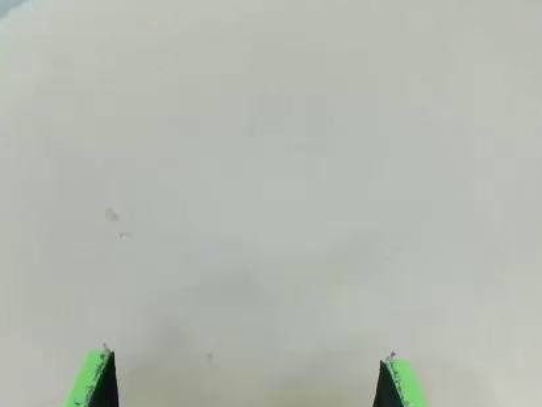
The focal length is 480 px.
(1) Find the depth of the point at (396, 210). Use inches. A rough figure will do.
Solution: About 10 in
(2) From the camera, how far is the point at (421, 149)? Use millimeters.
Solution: About 249 mm
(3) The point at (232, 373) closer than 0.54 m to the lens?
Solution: Yes
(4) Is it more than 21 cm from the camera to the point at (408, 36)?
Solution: Yes
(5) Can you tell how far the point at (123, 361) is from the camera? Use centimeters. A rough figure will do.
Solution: About 23 cm
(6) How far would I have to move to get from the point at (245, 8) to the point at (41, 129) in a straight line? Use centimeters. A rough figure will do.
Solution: About 14 cm
